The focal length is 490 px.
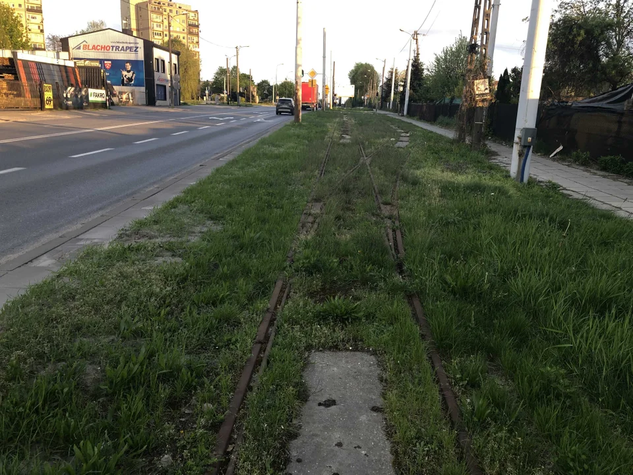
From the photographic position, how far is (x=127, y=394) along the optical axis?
2586mm

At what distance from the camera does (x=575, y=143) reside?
48.2ft

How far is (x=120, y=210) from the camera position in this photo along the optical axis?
7.07 metres

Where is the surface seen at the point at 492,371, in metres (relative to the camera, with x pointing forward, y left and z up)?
(3.05, -1.09, -0.83)

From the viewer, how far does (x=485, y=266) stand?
4.58m

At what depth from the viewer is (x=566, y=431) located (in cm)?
238

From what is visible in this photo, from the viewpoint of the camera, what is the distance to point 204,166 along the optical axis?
11750 millimetres

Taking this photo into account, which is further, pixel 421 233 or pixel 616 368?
pixel 421 233

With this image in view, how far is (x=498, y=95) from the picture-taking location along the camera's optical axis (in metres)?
23.1

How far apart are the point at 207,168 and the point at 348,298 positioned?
8.13 metres

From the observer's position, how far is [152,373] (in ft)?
9.10

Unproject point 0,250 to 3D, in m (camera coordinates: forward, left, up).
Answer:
(5.18, 3.31, -0.14)

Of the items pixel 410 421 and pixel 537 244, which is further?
pixel 537 244

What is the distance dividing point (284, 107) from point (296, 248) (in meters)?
45.7

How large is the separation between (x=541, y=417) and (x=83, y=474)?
217 centimetres

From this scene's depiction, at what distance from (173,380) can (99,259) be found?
2281 mm

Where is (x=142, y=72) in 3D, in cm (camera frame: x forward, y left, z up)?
(6191, 2190, 2066)

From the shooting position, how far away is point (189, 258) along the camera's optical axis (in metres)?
4.62

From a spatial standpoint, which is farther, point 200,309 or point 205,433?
point 200,309

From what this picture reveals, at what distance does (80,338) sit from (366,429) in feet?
6.19

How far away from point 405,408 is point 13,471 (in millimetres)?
1843

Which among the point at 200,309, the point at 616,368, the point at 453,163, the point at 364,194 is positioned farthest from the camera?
the point at 453,163

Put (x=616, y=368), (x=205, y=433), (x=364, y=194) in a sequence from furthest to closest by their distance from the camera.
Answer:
(x=364, y=194), (x=616, y=368), (x=205, y=433)
